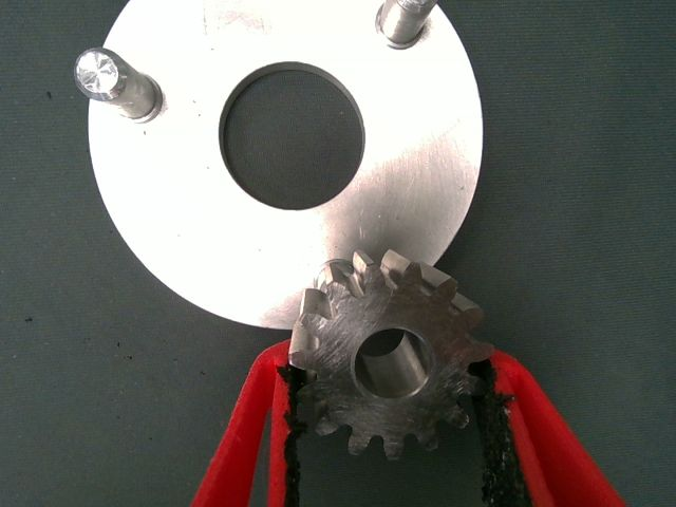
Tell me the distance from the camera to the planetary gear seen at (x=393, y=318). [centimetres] 8.1
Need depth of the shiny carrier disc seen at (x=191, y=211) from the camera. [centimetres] 14.1
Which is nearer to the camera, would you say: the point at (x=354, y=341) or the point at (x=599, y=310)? point at (x=354, y=341)
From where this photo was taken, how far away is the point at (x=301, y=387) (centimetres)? 8.3
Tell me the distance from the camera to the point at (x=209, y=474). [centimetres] 6.2
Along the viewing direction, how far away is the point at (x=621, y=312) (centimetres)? 16.8
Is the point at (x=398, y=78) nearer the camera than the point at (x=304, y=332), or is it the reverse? point at (x=304, y=332)
